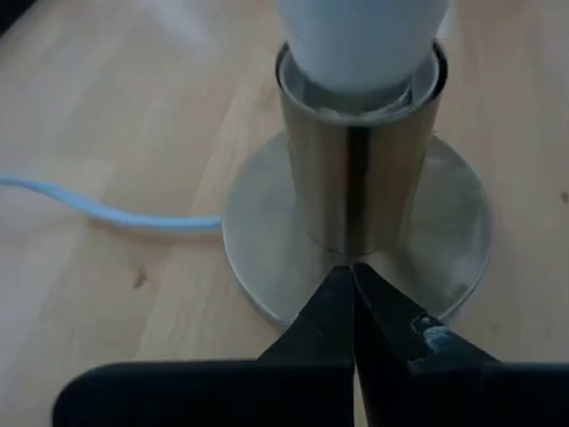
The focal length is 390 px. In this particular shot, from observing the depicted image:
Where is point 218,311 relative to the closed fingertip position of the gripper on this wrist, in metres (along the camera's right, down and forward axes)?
(-0.043, 0.015, 0.033)

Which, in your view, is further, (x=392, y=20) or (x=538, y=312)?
(x=538, y=312)

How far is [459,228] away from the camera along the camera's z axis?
136mm

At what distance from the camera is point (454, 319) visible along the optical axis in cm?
12.8

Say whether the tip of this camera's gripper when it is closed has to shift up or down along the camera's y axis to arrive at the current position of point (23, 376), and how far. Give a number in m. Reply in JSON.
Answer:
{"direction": "down", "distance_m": 0.035}

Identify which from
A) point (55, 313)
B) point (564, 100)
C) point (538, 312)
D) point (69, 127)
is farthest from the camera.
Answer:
point (69, 127)

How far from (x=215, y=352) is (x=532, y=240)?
126 millimetres

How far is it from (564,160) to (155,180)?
18.4 cm

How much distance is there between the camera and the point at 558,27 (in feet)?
0.692

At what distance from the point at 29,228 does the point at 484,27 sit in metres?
0.260

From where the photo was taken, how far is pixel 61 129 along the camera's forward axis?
20.6cm

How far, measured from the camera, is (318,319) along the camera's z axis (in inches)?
2.83

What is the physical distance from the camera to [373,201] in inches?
4.21

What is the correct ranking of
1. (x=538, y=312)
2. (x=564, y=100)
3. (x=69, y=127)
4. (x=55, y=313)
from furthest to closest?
(x=69, y=127) > (x=564, y=100) > (x=55, y=313) > (x=538, y=312)

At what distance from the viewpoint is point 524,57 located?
0.200 metres

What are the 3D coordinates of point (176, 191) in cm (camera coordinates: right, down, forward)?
(-4.7, -1.0, 17.4)

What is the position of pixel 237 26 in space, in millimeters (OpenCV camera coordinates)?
(-29, -117, 243)

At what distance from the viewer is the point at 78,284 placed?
15.4cm

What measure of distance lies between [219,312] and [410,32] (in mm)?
110

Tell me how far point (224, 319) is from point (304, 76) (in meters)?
0.091

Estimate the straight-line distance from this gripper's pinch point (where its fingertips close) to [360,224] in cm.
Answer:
1.9

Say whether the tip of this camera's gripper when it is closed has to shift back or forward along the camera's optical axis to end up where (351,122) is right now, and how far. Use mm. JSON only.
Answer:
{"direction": "back", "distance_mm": 25}

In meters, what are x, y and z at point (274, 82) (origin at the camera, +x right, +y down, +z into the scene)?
(-0.005, -0.071, 0.209)

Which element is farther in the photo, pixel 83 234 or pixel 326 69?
pixel 83 234

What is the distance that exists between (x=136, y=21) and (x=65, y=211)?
14.9 centimetres

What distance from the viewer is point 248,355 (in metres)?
0.131

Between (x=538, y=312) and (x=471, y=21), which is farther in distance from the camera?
(x=471, y=21)
